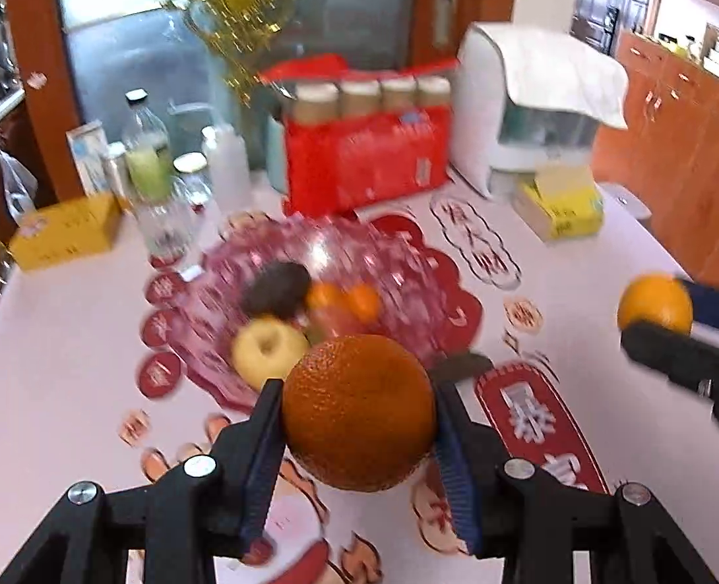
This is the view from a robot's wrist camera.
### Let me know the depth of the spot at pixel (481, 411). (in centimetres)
39.0 cm

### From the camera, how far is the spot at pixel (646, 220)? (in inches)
51.6 in

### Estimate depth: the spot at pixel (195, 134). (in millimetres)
633 mm

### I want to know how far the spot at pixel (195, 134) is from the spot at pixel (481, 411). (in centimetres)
62.3 cm

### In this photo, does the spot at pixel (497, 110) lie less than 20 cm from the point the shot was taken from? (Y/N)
N

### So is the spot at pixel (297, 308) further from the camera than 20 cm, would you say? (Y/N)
Y

